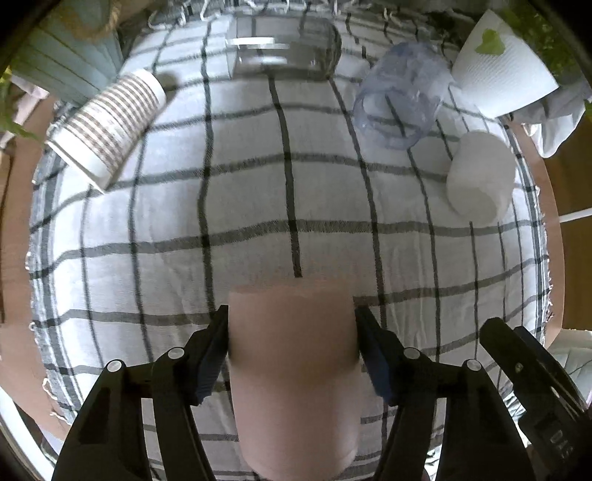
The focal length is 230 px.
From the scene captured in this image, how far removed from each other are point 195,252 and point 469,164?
216mm

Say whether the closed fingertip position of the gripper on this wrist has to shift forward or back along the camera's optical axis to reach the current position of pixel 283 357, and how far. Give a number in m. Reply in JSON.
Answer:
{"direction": "back", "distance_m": 0.050}

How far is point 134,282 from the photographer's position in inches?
5.38

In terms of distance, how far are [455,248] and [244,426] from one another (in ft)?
0.678

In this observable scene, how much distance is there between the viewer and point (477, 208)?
0.457 ft

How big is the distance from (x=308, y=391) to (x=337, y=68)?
263mm

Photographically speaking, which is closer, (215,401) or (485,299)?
(215,401)

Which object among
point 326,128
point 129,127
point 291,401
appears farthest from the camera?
point 326,128

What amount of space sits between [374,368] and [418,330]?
0.100m

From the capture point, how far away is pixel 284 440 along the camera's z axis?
77 millimetres

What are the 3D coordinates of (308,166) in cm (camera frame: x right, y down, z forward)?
(1.1, -6.2, 15.7)

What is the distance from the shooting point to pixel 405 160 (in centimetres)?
16.8

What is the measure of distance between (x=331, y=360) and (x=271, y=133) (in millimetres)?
157

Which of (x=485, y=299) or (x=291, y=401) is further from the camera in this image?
(x=485, y=299)

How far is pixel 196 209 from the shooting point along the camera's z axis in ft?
0.481

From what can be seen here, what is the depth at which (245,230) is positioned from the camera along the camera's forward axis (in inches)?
5.87

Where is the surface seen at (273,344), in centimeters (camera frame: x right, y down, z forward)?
(-0.8, 3.6, 8.2)

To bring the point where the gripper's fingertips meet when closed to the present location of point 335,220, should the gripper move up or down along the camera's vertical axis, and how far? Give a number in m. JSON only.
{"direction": "up", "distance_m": 0.056}

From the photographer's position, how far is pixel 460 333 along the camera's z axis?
159mm

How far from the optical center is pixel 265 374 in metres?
0.081

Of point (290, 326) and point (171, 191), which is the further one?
point (171, 191)

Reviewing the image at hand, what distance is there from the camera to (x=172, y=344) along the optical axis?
0.136 m

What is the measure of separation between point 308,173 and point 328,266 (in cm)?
6.8

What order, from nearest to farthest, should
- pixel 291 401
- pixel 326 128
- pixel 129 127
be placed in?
pixel 291 401
pixel 129 127
pixel 326 128

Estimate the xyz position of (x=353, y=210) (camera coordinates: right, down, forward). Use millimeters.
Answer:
(43, -29, 158)

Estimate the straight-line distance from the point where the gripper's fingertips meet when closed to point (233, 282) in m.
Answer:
0.044

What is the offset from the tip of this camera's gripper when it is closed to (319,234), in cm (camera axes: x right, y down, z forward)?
(1.8, -4.6, 2.3)
